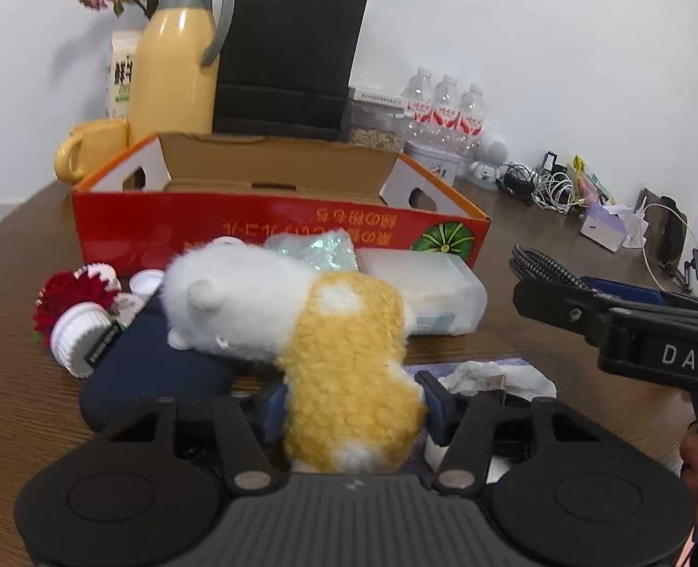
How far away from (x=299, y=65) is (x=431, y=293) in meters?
0.509

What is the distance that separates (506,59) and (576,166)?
0.357 meters

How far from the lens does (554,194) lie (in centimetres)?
74.4

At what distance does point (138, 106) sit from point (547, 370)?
0.582 meters

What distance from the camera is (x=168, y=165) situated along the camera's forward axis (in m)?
0.388

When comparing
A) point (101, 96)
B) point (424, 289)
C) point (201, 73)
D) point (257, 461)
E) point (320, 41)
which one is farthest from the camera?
point (101, 96)

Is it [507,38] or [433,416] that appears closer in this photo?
[433,416]

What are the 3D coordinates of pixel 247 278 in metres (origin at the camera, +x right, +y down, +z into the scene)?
(-0.042, -0.002, 0.140)

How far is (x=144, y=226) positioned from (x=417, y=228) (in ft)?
0.653

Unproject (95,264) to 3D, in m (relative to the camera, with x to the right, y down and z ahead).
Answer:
(-0.186, -0.015, 0.207)

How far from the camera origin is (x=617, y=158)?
79.4cm

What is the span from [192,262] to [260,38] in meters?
0.548

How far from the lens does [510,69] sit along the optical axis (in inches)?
25.46

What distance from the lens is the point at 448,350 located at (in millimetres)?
233

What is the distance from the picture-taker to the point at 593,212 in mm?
605

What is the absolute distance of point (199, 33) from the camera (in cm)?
36.2

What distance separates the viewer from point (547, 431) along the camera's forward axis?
0.234 ft

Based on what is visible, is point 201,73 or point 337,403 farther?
point 201,73

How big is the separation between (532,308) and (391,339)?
6.7 cm

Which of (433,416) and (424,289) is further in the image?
(424,289)

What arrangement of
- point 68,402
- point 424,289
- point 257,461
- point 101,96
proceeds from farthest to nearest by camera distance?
1. point 101,96
2. point 424,289
3. point 68,402
4. point 257,461

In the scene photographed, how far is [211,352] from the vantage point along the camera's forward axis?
0.491 ft

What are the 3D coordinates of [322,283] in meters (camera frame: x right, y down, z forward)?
(-0.011, 0.000, 0.148)
